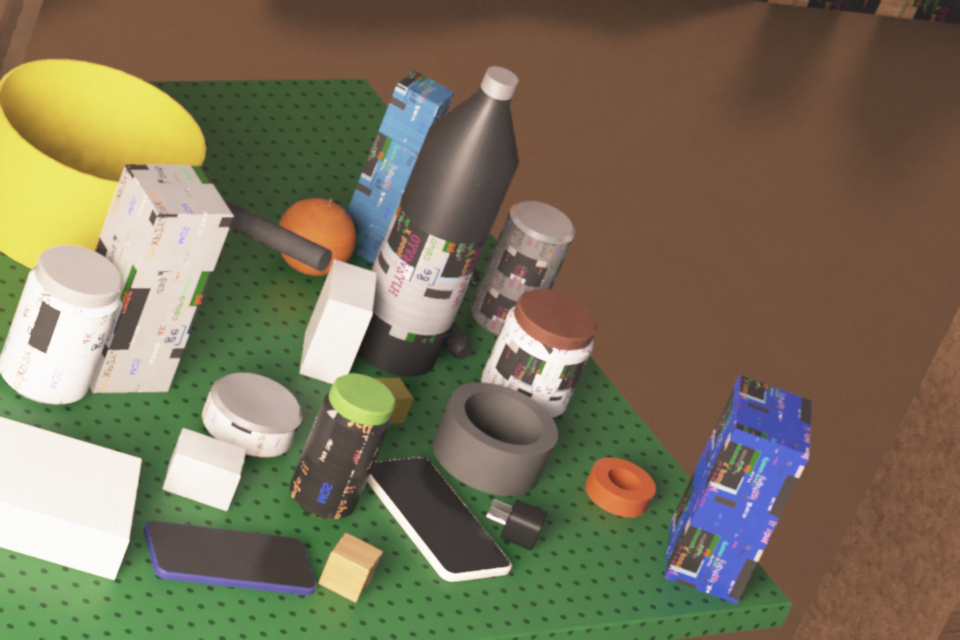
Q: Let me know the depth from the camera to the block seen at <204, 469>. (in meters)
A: ~3.40 metres
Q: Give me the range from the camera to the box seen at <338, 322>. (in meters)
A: ~3.60 metres
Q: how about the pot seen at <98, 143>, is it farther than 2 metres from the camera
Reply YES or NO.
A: YES
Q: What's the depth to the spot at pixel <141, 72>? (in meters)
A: ~5.73 metres
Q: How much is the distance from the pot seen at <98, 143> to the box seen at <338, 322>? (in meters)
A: ~0.33 metres
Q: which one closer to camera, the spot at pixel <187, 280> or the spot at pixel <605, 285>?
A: the spot at pixel <187, 280>
